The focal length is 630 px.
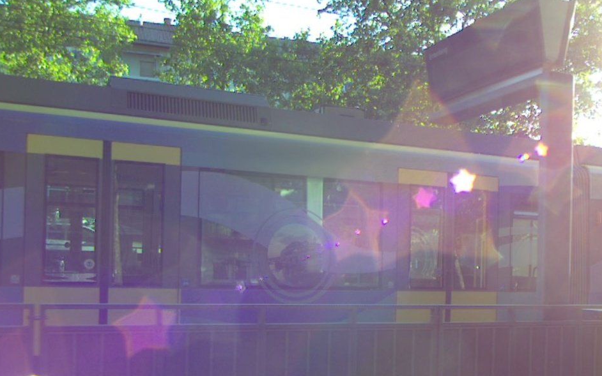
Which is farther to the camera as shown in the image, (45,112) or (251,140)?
(251,140)

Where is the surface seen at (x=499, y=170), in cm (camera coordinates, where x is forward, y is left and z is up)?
(849, -262, 21)

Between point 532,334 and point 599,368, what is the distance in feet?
2.88

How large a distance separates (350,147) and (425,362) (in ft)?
11.2

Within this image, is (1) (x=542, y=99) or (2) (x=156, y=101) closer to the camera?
(1) (x=542, y=99)

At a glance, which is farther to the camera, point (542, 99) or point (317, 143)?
point (317, 143)

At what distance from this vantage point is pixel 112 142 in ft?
21.3

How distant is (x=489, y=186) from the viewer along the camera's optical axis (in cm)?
837

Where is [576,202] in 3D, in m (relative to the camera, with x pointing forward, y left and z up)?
(8.96, -3.85, -0.21)

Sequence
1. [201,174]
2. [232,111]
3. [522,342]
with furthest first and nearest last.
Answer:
[232,111] → [201,174] → [522,342]

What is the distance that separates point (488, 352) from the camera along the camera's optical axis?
4960mm

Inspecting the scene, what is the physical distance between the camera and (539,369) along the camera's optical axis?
203 inches

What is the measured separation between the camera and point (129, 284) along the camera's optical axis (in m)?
6.42

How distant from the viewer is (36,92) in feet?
21.1

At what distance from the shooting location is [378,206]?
305 inches

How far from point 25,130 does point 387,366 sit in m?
4.13

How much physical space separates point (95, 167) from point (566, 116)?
233 inches

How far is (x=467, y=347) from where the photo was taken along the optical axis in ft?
15.9

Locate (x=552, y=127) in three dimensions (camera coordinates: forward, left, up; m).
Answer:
(5.46, -2.11, 0.47)

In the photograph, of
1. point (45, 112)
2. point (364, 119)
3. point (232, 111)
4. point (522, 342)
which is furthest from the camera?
point (364, 119)

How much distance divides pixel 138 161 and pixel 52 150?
2.75ft

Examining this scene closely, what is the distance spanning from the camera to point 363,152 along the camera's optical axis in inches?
303

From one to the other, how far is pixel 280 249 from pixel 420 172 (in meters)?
2.05
